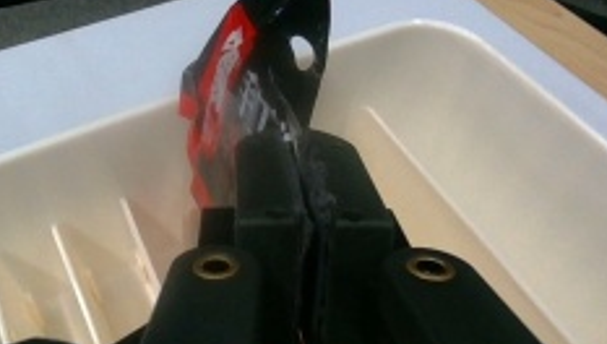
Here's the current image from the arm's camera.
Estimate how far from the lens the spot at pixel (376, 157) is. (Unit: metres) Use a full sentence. Relative to the camera, the spot at pixel (376, 157) sits at a depth of 0.241 metres.
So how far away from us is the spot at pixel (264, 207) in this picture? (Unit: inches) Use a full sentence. Seen from the camera, the spot at pixel (264, 207) lies at a depth of 3.2 inches.
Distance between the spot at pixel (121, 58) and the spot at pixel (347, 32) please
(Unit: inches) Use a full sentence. The segment joining the spot at pixel (121, 58) and the spot at pixel (347, 32) has a length of 5.7 inches.
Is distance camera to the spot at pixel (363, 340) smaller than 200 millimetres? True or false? True
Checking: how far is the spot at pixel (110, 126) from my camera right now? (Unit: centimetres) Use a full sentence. The spot at pixel (110, 126) has a depth from the camera of 18.0 centimetres.
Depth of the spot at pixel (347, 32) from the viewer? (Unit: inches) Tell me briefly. The depth of the spot at pixel (347, 32) is 14.4 inches.
